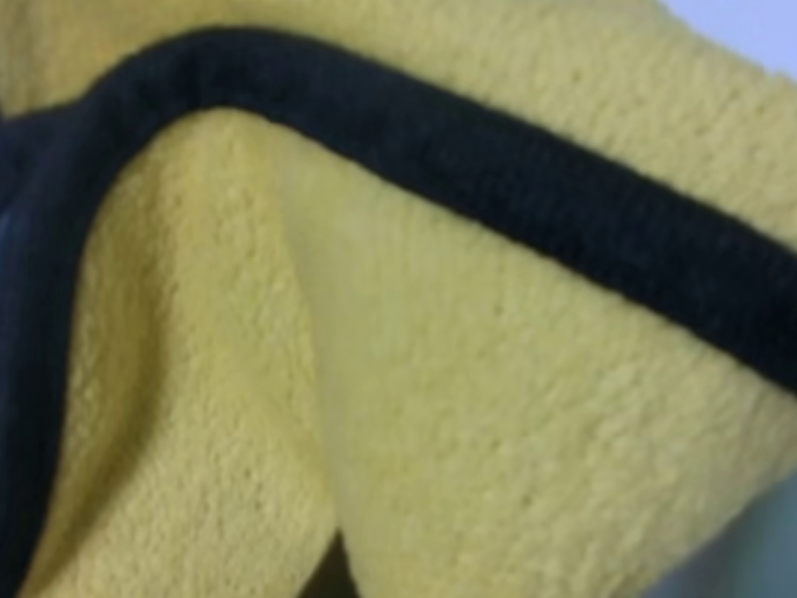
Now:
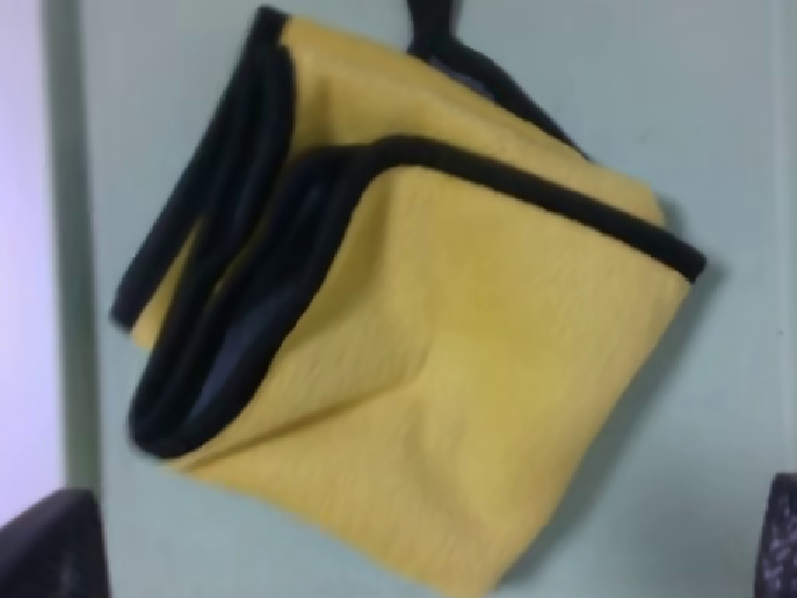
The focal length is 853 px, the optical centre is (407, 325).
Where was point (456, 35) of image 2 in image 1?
out of view
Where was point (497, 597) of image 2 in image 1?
out of view
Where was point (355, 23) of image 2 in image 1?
out of view
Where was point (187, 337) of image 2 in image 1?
out of view
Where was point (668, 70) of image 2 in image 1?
out of view
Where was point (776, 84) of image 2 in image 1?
out of view
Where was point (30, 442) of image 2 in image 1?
out of view
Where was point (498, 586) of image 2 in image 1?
out of view
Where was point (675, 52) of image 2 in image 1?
out of view
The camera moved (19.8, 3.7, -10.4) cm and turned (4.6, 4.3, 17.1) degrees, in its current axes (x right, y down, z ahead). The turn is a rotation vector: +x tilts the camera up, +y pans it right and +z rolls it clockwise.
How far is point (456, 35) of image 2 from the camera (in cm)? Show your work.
Match in image 1: out of view, so can't triangulate
Depth ~ 29.8 cm
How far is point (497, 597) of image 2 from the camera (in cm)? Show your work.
Match in image 1: out of view, so can't triangulate
Depth ~ 30.4 cm
